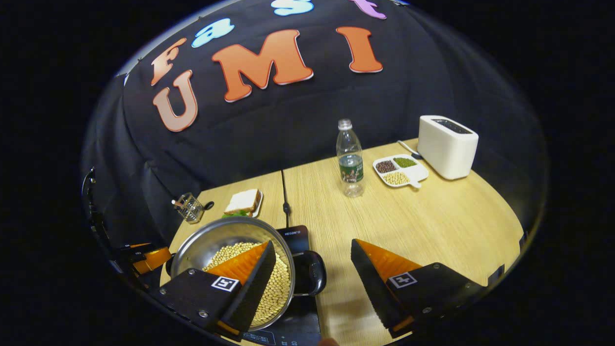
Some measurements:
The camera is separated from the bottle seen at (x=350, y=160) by 360 mm.
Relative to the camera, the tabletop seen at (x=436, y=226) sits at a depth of 239 mm.
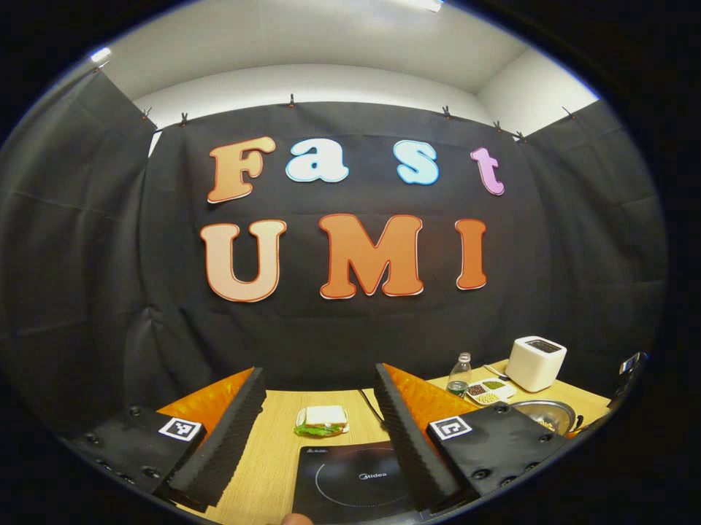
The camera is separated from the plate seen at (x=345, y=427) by 463 mm.
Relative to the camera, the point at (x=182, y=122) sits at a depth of 703 mm.
